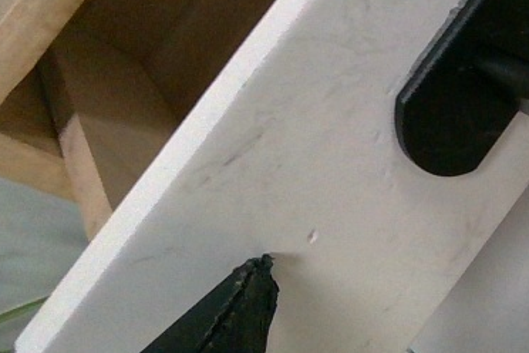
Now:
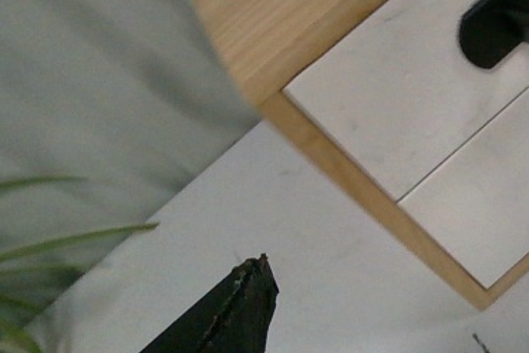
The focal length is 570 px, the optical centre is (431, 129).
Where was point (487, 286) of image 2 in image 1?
hidden
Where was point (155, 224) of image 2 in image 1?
hidden
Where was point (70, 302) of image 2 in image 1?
out of view
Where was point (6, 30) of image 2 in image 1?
out of view
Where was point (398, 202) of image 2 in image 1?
hidden
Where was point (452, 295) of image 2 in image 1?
hidden
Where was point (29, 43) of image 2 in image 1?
out of view
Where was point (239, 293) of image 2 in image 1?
on the gripper
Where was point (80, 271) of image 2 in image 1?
out of view
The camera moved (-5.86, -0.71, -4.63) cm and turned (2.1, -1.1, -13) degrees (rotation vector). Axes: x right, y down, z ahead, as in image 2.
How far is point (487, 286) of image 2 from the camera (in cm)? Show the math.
In image 1: hidden, so can't triangulate
Depth by eye: about 32.0 cm
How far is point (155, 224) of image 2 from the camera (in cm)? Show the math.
In image 1: hidden, so can't triangulate
Depth by eye: about 54.4 cm
